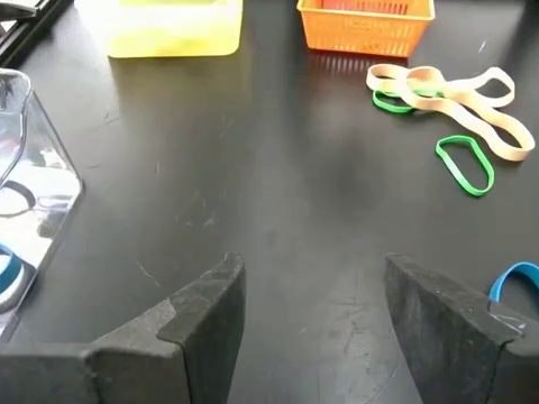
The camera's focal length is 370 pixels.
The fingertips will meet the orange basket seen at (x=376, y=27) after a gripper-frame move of 4 inches to the right, 4 inches up and 14 inches forward.
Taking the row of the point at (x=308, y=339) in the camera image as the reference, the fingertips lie above it.
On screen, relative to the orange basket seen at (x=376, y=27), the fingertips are lower.
